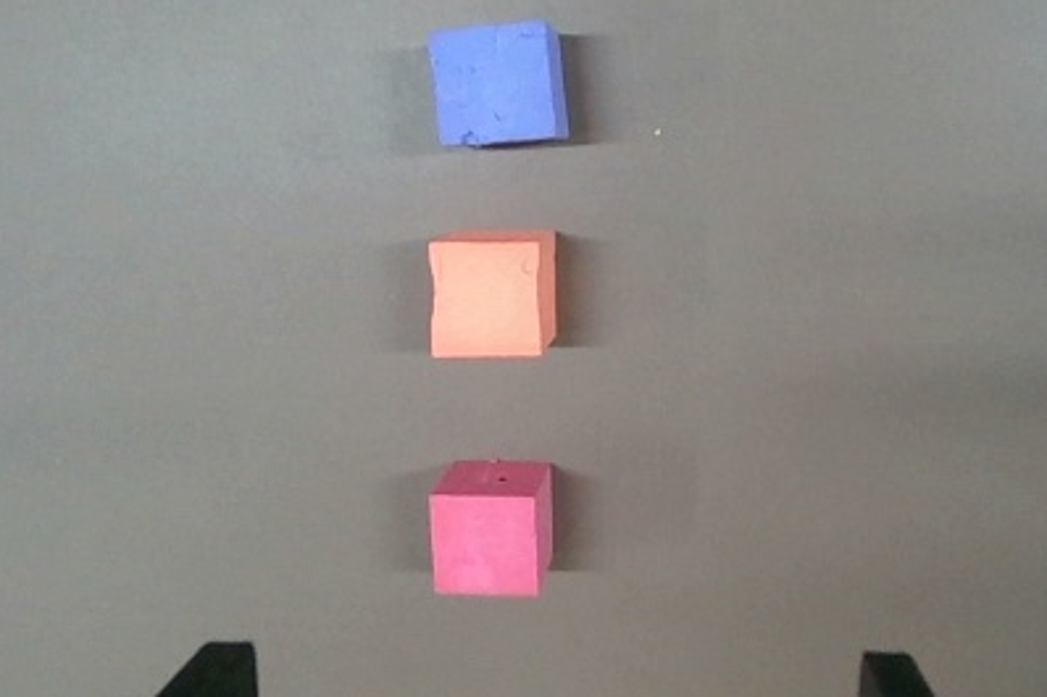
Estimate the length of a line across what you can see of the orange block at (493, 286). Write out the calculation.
Actual size: about 6.7 cm
Edges: (493, 232), (493, 359)
Size in the image = 359 - 232 = 127 px
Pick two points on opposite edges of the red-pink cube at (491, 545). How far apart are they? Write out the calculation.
Actual size: about 7.8 cm
Edges: (491, 461), (491, 595)
Size in the image = 595 - 461 = 134 px
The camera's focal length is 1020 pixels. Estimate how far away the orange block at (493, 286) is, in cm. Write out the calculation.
Depth = focal length * actual size / size in the image = 1020 * 6.7 / 127 = 53.8 cm
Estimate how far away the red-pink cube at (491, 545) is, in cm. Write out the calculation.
Depth = focal length * actual size / size in the image = 1020 * 7.8 / 134 = 59.4 cm
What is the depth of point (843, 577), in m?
0.618
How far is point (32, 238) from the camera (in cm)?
61.3
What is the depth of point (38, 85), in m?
0.596
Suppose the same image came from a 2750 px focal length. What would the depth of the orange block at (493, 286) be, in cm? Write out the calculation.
Depth = focal length * actual size / size in the image = 2750 * 6.7 / 127 = 145.1 cm
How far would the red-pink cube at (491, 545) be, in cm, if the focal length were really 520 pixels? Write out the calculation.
Depth = focal length * actual size / size in the image = 520 * 7.8 / 134 = 30.3 cm
